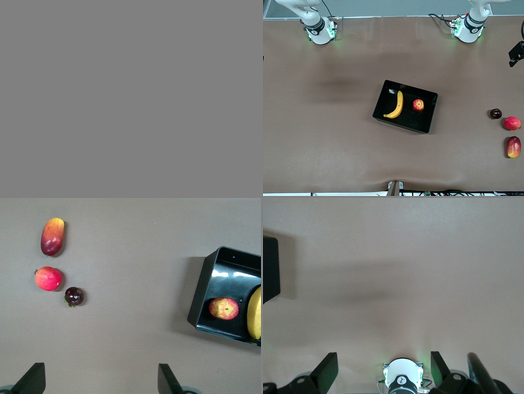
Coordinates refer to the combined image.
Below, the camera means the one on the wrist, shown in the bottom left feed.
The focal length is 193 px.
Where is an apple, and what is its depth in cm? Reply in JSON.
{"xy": [223, 308], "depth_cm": 56.2}
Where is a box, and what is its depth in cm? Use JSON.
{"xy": [200, 304], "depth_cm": 53.7}
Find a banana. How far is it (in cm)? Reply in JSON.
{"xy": [258, 311], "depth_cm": 58.1}
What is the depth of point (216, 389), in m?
0.64
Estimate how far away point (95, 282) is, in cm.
63.8
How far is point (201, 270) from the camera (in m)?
0.62
